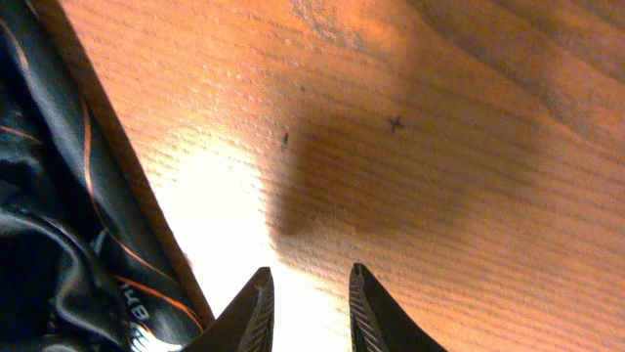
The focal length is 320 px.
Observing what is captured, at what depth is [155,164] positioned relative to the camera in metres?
0.111

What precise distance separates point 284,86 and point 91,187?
0.243ft

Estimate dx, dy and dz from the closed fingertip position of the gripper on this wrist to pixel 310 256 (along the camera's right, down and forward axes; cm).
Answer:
(0.0, -0.5, 2.1)

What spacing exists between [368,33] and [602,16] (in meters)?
0.076

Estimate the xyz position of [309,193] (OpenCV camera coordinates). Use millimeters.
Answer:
(0, 6, 112)

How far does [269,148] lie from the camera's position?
4.33 inches

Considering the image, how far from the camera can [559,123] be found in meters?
0.108

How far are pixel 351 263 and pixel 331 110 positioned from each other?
5.5cm

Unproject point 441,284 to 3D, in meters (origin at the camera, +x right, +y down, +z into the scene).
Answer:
(0.049, 0.040, 0.116)

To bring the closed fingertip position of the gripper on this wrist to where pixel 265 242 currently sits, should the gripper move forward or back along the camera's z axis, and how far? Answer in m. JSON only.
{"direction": "forward", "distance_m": 0.020}

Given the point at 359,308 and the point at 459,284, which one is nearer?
the point at 359,308

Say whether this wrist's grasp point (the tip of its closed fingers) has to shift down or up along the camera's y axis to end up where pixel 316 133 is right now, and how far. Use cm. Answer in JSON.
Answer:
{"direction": "up", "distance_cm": 4.9}

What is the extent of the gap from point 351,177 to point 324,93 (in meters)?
0.030

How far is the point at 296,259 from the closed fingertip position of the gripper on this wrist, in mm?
22

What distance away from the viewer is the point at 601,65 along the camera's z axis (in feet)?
0.345

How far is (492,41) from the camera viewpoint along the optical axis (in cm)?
10.4

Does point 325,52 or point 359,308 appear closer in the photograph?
point 359,308

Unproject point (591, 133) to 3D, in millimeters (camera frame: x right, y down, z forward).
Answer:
(97, -14, 108)

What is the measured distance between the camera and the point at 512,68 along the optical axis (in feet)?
0.346

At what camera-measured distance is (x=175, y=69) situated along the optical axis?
0.107 meters

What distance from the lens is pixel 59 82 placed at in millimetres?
103

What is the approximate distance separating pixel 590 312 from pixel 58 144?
7.88 inches

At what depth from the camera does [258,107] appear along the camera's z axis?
10.8 cm

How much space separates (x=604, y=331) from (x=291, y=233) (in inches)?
4.87
